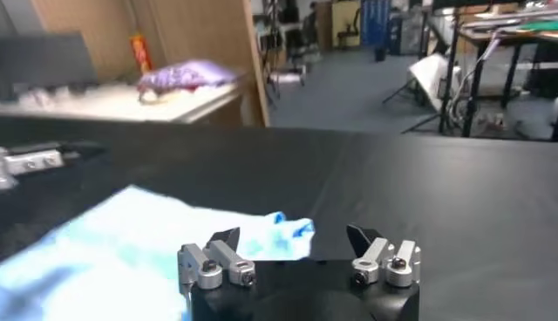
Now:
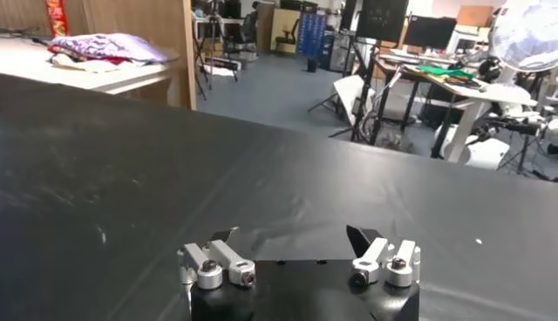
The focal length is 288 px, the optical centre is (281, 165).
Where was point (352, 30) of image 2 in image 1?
[426, 5]
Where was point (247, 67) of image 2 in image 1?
[312, 69]
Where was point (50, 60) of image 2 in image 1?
[139, 99]
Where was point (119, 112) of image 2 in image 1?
[199, 140]
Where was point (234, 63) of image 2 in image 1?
[298, 68]
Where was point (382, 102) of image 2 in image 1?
[476, 78]
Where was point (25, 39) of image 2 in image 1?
[122, 85]
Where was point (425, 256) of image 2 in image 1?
out of view
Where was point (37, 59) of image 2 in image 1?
[130, 100]
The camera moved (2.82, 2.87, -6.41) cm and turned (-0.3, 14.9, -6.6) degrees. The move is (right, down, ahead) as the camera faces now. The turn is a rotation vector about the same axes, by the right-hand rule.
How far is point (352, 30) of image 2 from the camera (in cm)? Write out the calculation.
In image 1: (426, 5)
Lens distortion: small
Corrected for the turn = (426, 5) rotated by (0.3, -14.9, 6.6) degrees = (357, 30)
Shift in x = 357 - 352 = 5 px, too small to triangulate
Depth ≈ 275.7 cm
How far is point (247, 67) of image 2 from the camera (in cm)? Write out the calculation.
In image 1: (312, 69)
Lens distortion: small
Corrected for the turn = (312, 69) rotated by (0.3, -14.9, 6.6) degrees = (248, 67)
Shift in x = 248 - 247 = 1 px, too small to triangulate
Depth ≈ 530.4 cm
